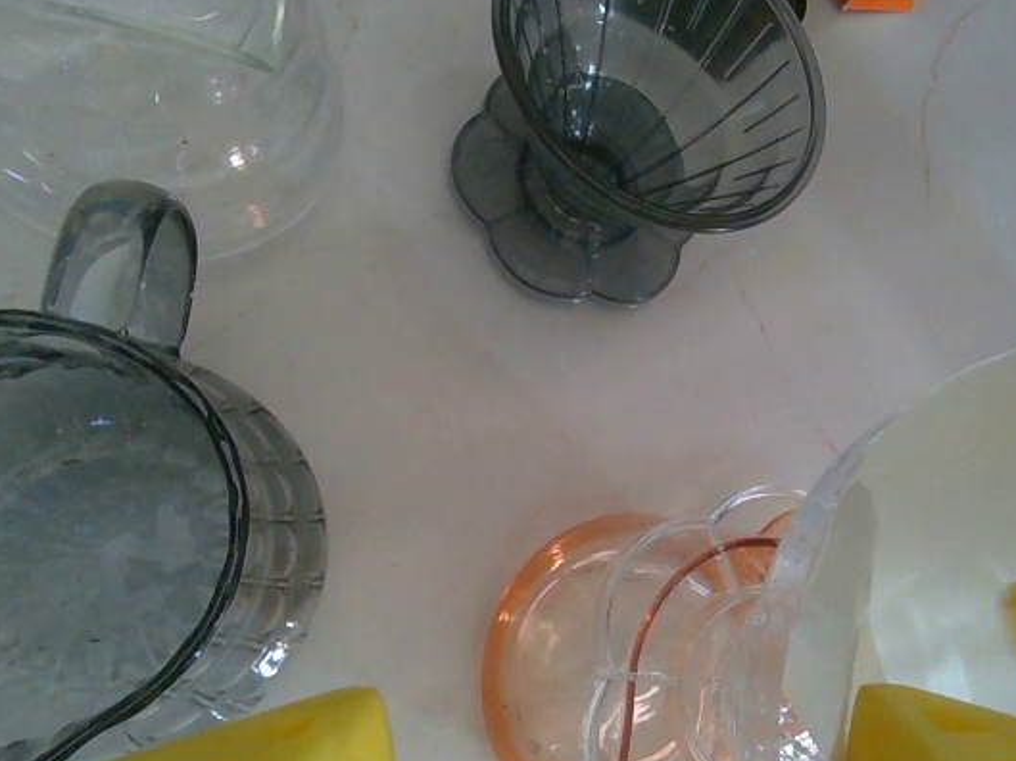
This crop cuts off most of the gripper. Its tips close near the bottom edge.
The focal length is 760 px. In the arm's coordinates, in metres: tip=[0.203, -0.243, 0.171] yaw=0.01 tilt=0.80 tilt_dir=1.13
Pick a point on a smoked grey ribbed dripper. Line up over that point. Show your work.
Smoked grey ribbed dripper: pixel (646, 118)
Spot straight below the gripper: (415, 674)
Gap right in the picture ≈ 0.066 m
Gap up in the picture ≈ 0.190 m
Picture right, in the arm's axes = (cos(yaw), sin(yaw)) = (cos(0.01), sin(0.01)) = (1.000, 0.010)
Picture up, in the arm's axes = (-sin(yaw), cos(yaw)) = (-0.010, 1.000)
Move = gap right · picture right + gap up · picture up = 0.066 · (1.000, 0.010) + 0.190 · (-0.010, 1.000) = (0.064, 0.191) m
Goal = tip + move = (0.203, -0.243) + (0.064, 0.191) = (0.267, -0.052) m
Distance to move = √(0.064² + 0.191²) = 0.201 m
Lined up before moving (within 0.02 m)? 0.201 ≥ 0.02, so no
